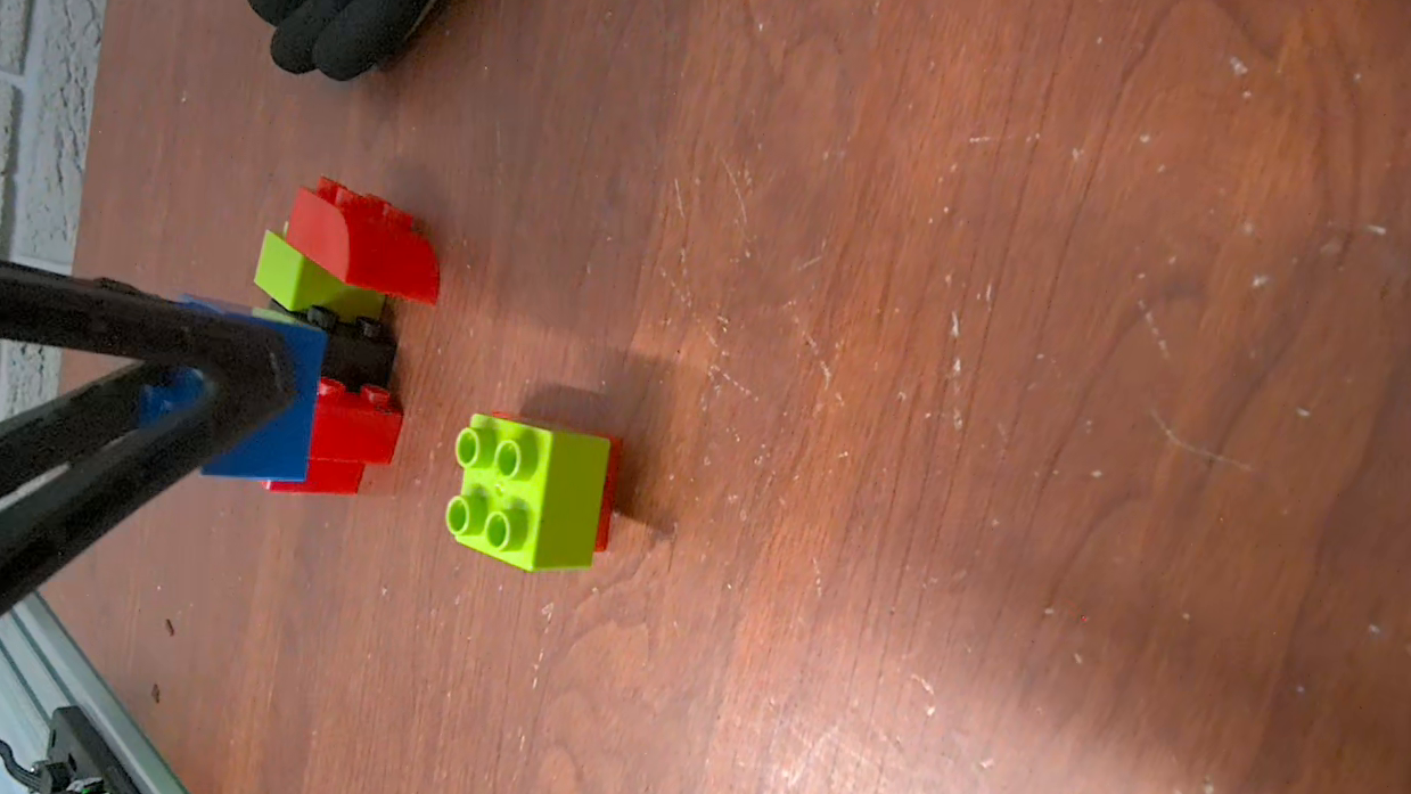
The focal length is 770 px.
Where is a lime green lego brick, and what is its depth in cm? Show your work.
Location: (524, 510)
Edges: (463, 484), (600, 511)
Apparent size = √((600 - 463)² + (511 - 484)²) = 140 px
Actual size ≈ 3.5 cm
Depth = focal length · actual size / apparent size = 770 · 3.5 / 140 = 19.2 cm
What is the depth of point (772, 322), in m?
0.190
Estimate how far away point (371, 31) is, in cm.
26.5
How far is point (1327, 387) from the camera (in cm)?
12.9
